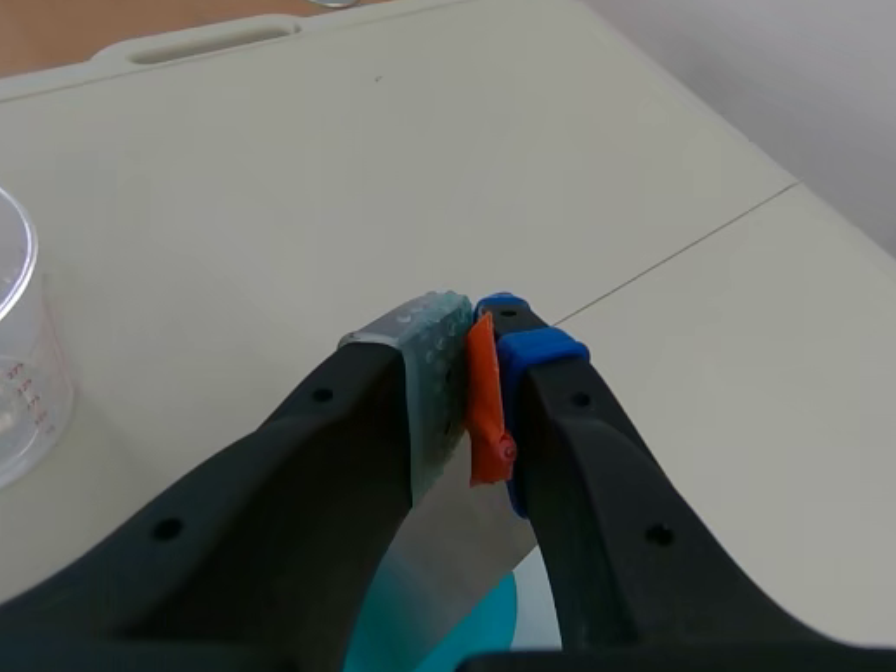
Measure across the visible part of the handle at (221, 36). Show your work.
Physical span: about 11.7 cm
Edges: (99, 60), (300, 22)
Span in pixels = sqrt((300 - 99)^2 + (60 - 22)^2) = 205 px
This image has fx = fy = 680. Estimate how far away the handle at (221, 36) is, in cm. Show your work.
Depth = focal length * physical span / span in pixels = 680 * 11.7 / 205 = 38.8 cm
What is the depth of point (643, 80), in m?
0.479
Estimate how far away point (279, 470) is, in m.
0.074
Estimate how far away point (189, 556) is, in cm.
6.1
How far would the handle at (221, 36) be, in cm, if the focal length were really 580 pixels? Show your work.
Depth = focal length * physical span / span in pixels = 580 * 11.7 / 205 = 33.1 cm
